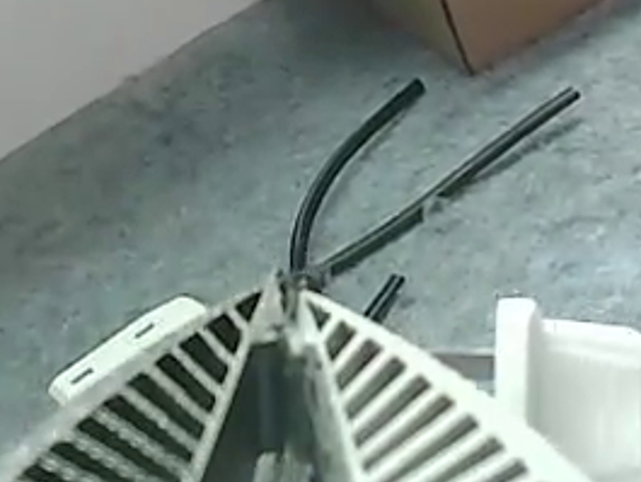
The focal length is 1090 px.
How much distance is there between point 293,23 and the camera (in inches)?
18.66

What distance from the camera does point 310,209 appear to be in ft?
1.150

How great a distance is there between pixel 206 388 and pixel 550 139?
0.256 m

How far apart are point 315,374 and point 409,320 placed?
0.199 meters

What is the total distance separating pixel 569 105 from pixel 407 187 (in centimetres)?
5.9

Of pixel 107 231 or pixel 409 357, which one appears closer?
pixel 409 357

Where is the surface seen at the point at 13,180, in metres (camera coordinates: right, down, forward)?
(-0.130, -0.026, 0.461)

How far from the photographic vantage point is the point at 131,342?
0.308 metres

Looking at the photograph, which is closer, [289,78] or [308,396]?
[308,396]

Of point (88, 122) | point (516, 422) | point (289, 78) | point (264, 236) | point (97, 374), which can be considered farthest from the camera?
point (88, 122)

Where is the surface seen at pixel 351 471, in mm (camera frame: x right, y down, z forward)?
(3, 19, 95)

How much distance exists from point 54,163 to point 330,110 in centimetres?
12.7

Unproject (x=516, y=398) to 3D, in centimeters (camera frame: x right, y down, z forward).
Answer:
(2.0, 1.6, 11.2)

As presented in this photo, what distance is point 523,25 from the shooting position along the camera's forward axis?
1.266ft

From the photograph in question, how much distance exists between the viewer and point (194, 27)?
49.6cm

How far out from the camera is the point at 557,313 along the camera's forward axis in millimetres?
287

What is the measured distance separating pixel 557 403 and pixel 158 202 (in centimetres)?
30.5

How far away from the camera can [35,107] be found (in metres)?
0.478

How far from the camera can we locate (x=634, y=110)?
1.111 ft

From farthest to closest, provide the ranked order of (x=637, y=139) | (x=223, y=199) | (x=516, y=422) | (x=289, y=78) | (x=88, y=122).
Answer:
(x=88, y=122), (x=289, y=78), (x=223, y=199), (x=637, y=139), (x=516, y=422)

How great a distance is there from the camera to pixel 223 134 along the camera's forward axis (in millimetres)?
424

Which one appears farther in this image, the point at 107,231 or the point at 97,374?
the point at 107,231

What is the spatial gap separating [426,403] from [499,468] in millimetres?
11
